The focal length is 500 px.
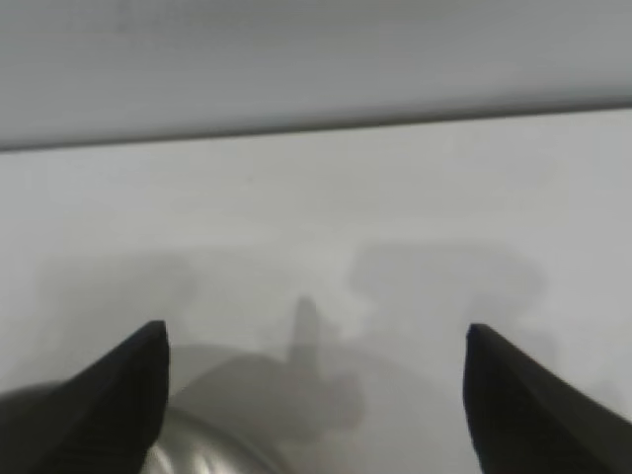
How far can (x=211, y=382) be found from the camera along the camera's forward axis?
0.296 meters

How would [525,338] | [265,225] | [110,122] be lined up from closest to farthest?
[525,338]
[265,225]
[110,122]

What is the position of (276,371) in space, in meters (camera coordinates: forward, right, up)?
(0.290, -0.025, -0.083)

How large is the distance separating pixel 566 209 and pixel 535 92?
0.266ft

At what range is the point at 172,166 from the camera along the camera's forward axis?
32.7cm

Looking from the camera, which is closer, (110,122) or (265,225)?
(265,225)

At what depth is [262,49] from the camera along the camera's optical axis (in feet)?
1.056

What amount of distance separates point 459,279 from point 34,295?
10.54 inches

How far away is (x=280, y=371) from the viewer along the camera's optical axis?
0.289 m

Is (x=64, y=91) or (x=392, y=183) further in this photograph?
(x=64, y=91)

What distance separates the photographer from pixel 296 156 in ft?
1.019

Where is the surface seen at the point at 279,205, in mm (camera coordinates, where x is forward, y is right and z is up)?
(306, -24, 12)

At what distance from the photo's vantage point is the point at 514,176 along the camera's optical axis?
28.2 centimetres

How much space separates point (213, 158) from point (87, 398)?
0.249 m

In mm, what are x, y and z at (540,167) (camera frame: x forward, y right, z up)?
(280, 122, 32)

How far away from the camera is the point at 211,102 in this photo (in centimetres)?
34.0

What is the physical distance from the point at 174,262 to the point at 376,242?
0.411 feet

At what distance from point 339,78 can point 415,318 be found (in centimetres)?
15.7

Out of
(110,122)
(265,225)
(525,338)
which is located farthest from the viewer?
(110,122)

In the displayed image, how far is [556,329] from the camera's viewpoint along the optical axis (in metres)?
0.264

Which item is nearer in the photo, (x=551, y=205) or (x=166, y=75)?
(x=551, y=205)

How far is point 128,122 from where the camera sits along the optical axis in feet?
1.145

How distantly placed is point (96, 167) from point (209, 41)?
0.112 m
